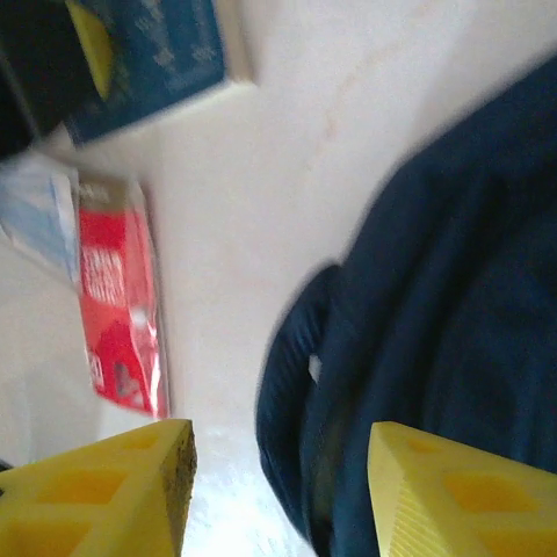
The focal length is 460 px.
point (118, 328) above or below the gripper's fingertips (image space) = above
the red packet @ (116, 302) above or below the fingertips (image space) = above
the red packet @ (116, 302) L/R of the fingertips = left
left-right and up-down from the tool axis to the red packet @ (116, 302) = left 10.6cm and down 7.3cm
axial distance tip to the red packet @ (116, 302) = 18.5cm
